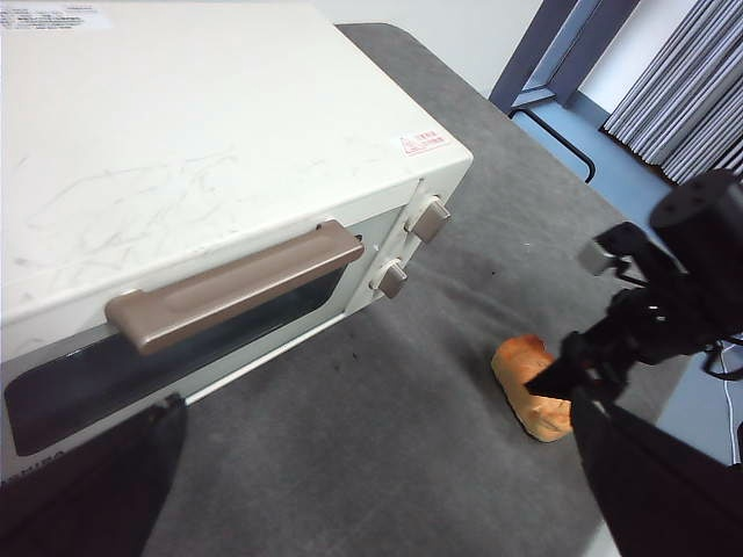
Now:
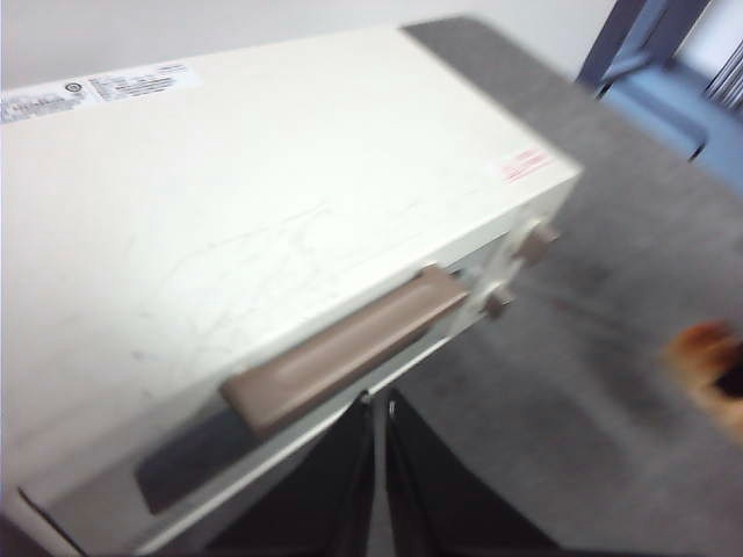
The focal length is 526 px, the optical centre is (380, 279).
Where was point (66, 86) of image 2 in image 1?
out of view
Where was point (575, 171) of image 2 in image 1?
[469, 155]
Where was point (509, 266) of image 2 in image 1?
[407, 243]
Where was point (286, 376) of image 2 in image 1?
[177, 301]
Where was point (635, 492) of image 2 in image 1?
[506, 460]
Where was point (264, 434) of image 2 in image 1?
[149, 353]
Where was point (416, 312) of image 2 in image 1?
[312, 259]
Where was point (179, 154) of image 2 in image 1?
[81, 84]
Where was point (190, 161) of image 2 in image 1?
[93, 92]
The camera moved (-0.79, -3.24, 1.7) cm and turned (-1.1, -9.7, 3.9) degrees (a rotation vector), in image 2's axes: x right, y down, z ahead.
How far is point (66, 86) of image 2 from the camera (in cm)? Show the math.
In image 1: out of view, so can't triangulate
Depth by eye ≈ 30.0 cm
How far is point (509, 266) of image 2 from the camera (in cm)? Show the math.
In image 1: (407, 243)
Lens distortion: small
Without the rotation = (407, 243) rotated by (1.1, 9.7, -3.9) degrees = (495, 227)
Shift in y = 227 - 266 = -39 px
Pixels from centre = 227 - 279 = -52 px
Depth = (focal length * move down - pixels from centre * move ahead) / shift = (526 * (-3.24) - (-52) * 1.7) / (-39) = (-1704.24 - (-88.4)) / (-39) = -1615.84 / (-39) = 41.4 cm
